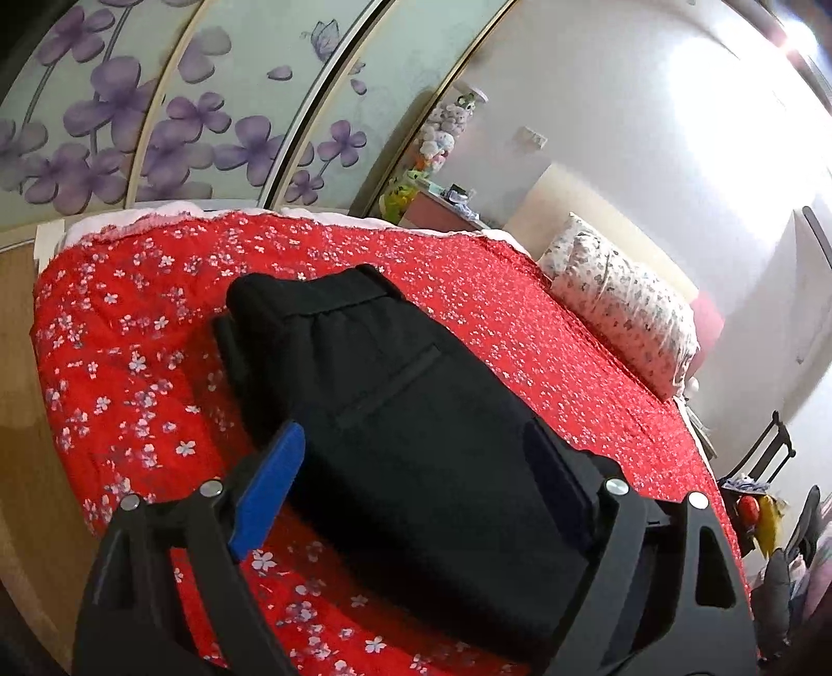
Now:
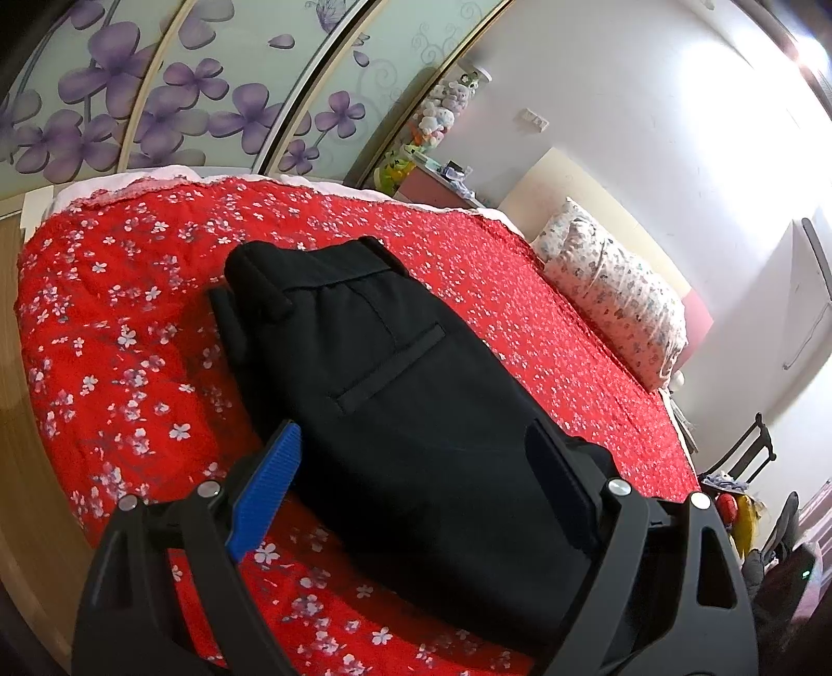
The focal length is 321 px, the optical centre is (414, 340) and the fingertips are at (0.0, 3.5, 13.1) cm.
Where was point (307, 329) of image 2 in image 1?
[303, 353]
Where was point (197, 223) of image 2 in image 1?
[201, 257]
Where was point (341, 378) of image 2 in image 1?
[337, 398]
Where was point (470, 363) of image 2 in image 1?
[469, 382]
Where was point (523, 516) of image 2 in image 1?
[521, 531]
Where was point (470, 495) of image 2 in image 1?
[465, 512]
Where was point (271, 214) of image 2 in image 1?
[272, 246]
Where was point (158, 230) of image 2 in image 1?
[165, 263]
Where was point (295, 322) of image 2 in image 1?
[292, 347]
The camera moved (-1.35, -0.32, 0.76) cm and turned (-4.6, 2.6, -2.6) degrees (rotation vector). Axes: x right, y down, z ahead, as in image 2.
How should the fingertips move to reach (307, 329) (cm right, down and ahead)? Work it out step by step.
Match in image 1: (303, 353)
Lens distortion: small
With the camera's turn undone = (303, 353) rotated by (4.6, -2.6, 2.6) degrees = (286, 322)
Disparity in x = 286 − 307 = -21 px
Pixels from centre = 286 − 414 = -128 px
Depth = (focal length × move right − pixels from centre × move ahead) ÷ disparity = (321 × (-1.35) − (-128) × 0.76) ÷ (-21) = (-433.35 − (-97.28)) ÷ (-21) = -336.07 ÷ (-21) = 16.0 cm
Right of the camera ≈ -5.6 cm
Down from the camera ≈ -0.6 cm
From the fingertips = (right, down, depth) − fingertips = (-5.6, -0.6, 16.0) − (0.0, 3.5, 13.1) = (-5.6, -4.1, 2.9) cm
Is that point where the fingertips would close? no
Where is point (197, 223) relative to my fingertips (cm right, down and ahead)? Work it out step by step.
Match in image 1: (201, 257)
Lens distortion: too large to triangulate
Estimated depth ≈ 18.2 cm
Right of the camera ≈ -15.8 cm
Down from the camera ≈ -8.5 cm
From the fingertips = (right, down, depth) − fingertips = (-15.8, -8.5, 18.2) − (0.0, 3.5, 13.1) = (-15.8, -12.0, 5.1) cm
Is that point where the fingertips would close? no
